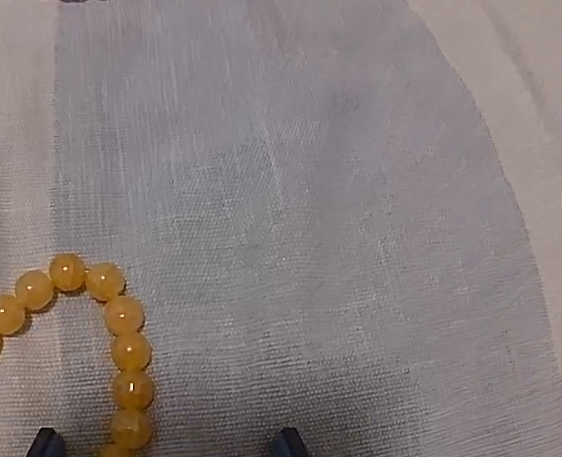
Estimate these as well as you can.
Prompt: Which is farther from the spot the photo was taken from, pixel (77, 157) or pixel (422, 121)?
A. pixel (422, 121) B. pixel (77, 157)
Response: A. pixel (422, 121)

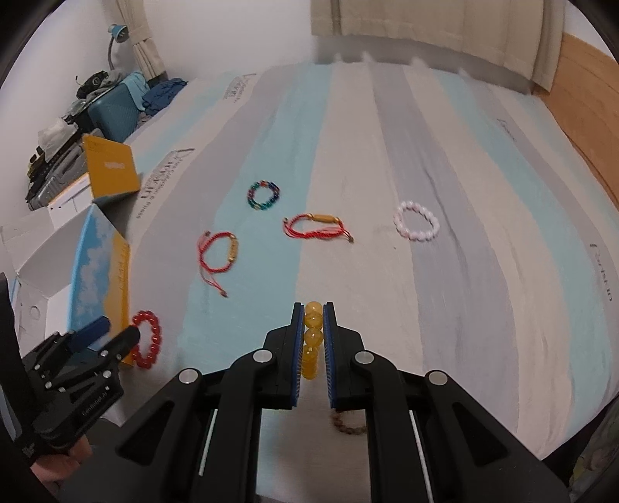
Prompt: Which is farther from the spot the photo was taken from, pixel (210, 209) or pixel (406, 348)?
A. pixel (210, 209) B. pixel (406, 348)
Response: A. pixel (210, 209)

